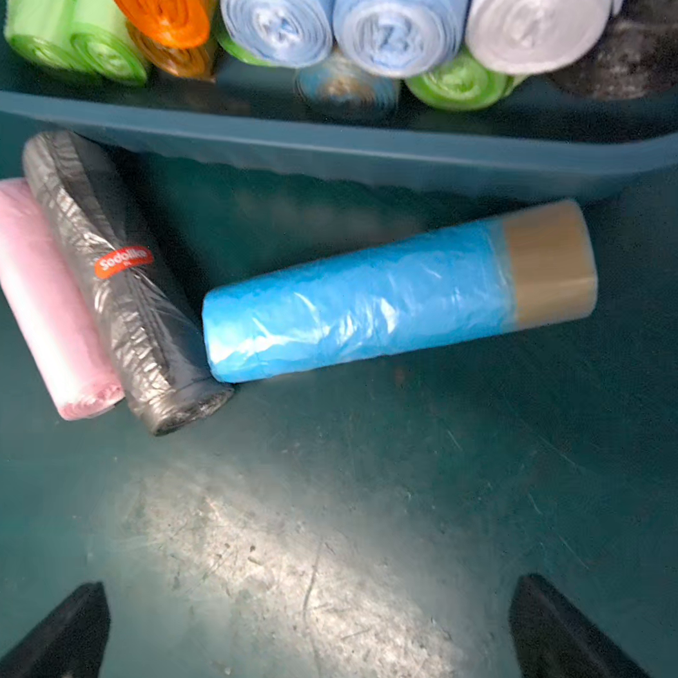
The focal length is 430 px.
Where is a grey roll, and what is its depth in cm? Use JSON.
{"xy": [138, 304], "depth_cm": 20.0}
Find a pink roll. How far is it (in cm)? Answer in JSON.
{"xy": [5, 223], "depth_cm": 23.3}
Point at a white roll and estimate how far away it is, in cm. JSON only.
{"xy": [525, 36], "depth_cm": 14.6}
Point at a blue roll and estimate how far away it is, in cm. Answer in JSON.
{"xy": [280, 30], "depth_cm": 16.3}
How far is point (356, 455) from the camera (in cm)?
20.7
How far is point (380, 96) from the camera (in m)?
0.19
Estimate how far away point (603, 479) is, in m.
0.18
